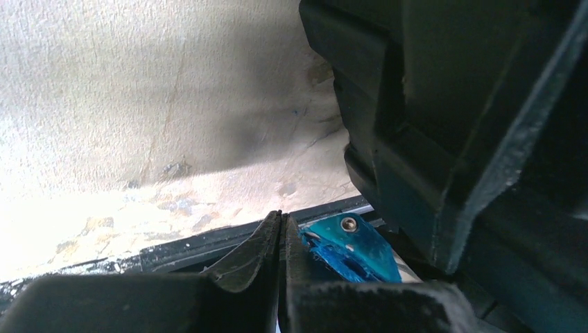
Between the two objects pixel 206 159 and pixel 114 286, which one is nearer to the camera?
pixel 114 286

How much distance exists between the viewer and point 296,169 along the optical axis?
189mm

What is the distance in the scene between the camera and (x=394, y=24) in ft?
0.248

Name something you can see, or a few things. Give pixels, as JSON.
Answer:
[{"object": "blue latch", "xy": [347, 246]}]

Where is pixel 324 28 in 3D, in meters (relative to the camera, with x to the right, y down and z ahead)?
(0.009, -0.050, 0.105)

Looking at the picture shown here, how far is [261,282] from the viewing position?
7.1 cm

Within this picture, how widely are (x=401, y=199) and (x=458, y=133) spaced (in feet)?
0.128

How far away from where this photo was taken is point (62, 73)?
3.89 inches

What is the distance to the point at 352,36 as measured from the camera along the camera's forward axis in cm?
9.0

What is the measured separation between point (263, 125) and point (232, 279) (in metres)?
0.098

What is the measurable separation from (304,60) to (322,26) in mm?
37

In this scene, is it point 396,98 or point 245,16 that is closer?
point 396,98

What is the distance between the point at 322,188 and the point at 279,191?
0.121 ft

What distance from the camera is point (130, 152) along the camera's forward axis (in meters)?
0.127

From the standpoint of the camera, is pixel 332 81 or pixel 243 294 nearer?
pixel 243 294

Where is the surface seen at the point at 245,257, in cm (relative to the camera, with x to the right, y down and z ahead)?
(-1.6, 2.6, 8.9)

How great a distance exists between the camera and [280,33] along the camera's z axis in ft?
0.421

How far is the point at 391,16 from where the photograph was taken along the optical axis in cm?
7.6
